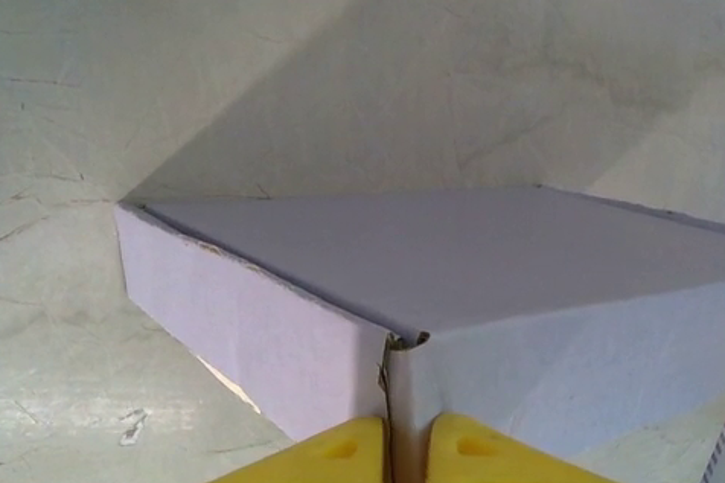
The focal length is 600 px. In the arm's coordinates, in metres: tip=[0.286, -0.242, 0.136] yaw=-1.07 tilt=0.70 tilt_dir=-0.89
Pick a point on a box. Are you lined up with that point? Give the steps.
Box: at (529, 273)
Going straight down, the gripper lands at: (313, 377)
Offset right in the image ≈ 0.050 m
Offset up in the image ≈ 0.009 m
Image right, in the arm's axes = (cos(yaw), sin(yaw)) = (cos(-1.07), sin(-1.07)) = (0.480, -0.877)
Image up, in the arm's axes = (-sin(yaw), cos(yaw)) = (0.877, 0.480)
Move = offset right * image right + offset up * image up = 0.050 * (0.480, -0.877) + 0.009 * (0.877, 0.480) = (0.032, -0.040) m
New position = tip + move = (0.286, -0.242) + (0.032, -0.040) = (0.318, -0.282) m
Distance to move = sqrt(0.032^2 + (-0.040)^2) = 0.051 m
Lined up (within 0.02 m)? 0.051 >= 0.02, so no
